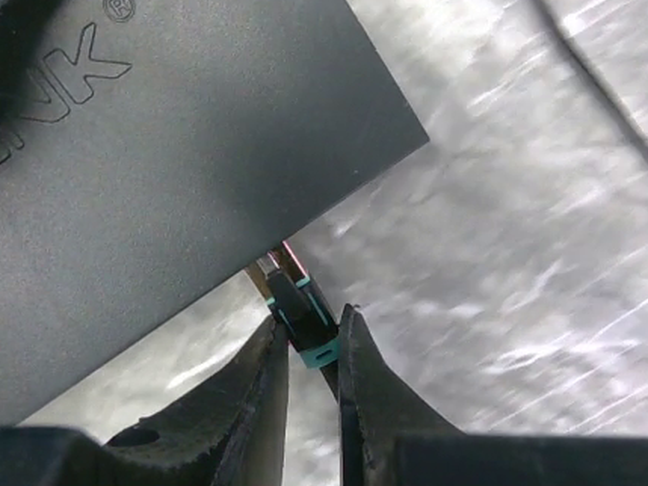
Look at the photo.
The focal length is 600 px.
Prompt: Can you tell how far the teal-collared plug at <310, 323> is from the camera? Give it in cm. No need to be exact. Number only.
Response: 14

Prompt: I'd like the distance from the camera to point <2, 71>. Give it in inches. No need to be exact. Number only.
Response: 4

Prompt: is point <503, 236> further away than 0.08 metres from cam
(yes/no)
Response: yes

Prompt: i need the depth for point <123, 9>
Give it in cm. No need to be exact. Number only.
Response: 11

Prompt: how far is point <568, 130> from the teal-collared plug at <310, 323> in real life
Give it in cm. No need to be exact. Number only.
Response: 8

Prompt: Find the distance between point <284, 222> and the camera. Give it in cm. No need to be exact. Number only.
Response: 12

